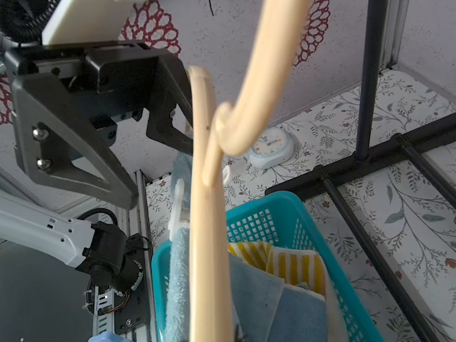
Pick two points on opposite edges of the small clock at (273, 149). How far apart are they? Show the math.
Real span ≈ 10.2 cm
Edge pixels: (258, 168), (286, 133)
Span in pixels = √((286 - 258)² + (168 - 133)²) = 45 px
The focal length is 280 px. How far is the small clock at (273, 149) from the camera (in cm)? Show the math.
Depth = focal length · real span / span in pixels = 280 · 10.2 / 45 = 63.5 cm
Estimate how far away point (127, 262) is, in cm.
54.6
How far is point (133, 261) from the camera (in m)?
0.58
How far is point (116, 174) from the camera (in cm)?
15.3
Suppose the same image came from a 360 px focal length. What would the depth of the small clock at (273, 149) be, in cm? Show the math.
Depth = focal length · real span / span in pixels = 360 · 10.2 / 45 = 81.6 cm
